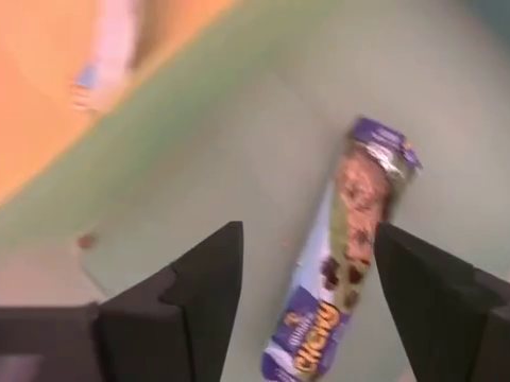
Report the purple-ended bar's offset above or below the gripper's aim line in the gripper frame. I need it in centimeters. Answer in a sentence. The tool-frame vertical offset from the gripper line to the purple-ended bar comes out to 3.0 cm down.
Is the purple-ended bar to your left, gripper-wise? No
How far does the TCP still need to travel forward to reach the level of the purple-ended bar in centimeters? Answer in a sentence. Along the gripper's pointing direction, the purple-ended bar lies ahead of the fingertips by 4.4 cm.
